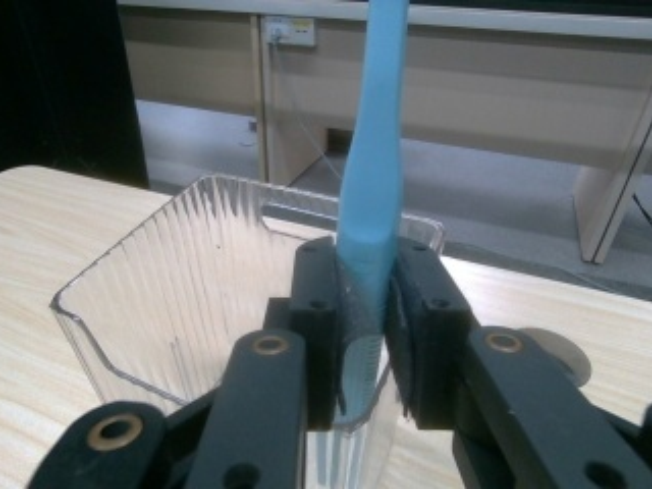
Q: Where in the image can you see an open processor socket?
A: This photo doesn't show any open processor socket.
